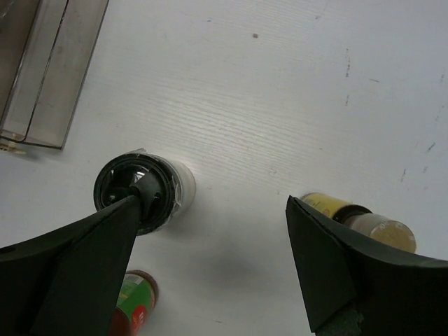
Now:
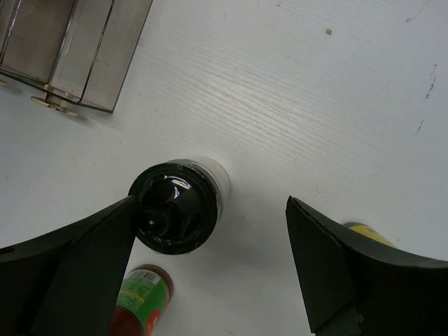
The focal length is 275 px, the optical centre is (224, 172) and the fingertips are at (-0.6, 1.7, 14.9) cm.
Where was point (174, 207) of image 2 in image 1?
[136, 190]
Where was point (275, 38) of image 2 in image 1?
[211, 47]
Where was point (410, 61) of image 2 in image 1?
[327, 49]
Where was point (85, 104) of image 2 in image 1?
[33, 143]
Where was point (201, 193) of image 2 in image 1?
[158, 174]
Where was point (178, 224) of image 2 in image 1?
[142, 206]
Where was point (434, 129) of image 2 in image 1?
[359, 101]
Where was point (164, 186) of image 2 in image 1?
[126, 176]
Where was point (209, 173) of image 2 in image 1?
[166, 162]
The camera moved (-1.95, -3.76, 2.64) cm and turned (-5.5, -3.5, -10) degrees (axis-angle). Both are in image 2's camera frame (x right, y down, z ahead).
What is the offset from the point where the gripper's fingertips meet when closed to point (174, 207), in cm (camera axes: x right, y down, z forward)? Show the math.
In image 1: (136, 190)
Lens distortion: small
Without the rotation = (136, 190) rotated by (5.5, 3.5, 10) degrees = (155, 150)
Shift in y = 150 - 207 = -57 px
Pixels from centre = 150 - 172 = -22 px
Depth = (focal length × move down - pixels from centre × move ahead) / shift = (275 × (-3.76) - (-22) × 2.64) / (-57) = (-1034 - (-58.08)) / (-57) = -975.92 / (-57) = 17.1 cm
Right of the camera = (x - centre x) × depth / focal length = (174 - 224) × 17.1 / 275 = -3.1 cm
Down from the camera = (y - centre y) × depth / focal length = (207 - 172) × 17.1 / 275 = 2.2 cm
From the fingertips = (right, down, depth) - fingertips = (-3.1, 2.2, 17.1) - (-0.6, 1.7, 14.9) = (-2.5, 0.5, 2.2) cm
Would the fingertips close on that exact spot? no
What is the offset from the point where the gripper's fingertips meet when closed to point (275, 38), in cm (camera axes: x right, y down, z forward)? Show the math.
In image 1: (211, 47)
Lens distortion: small
Without the rotation = (211, 47) rotated by (5.5, 3.5, 10) degrees = (253, 15)
Shift in y = 15 - 38 = -23 px
Pixels from centre = 15 - 172 = -157 px
Depth = (focal length × move down - pixels from centre × move ahead) / shift = (275 × (-3.76) - (-157) × 2.64) / (-23) = (-1034 - (-414.48)) / (-23) = -619.52 / (-23) = 26.9 cm
Right of the camera = (x - centre x) × depth / focal length = (275 - 224) × 26.9 / 275 = 5.0 cm
Down from the camera = (y - centre y) × depth / focal length = (38 - 172) × 26.9 / 275 = -13.1 cm
From the fingertips = (right, down, depth) - fingertips = (5.0, -13.1, 26.9) - (-0.6, 1.7, 14.9) = (5.6, -14.8, 12.0) cm
Would the fingertips close on that exact spot? no
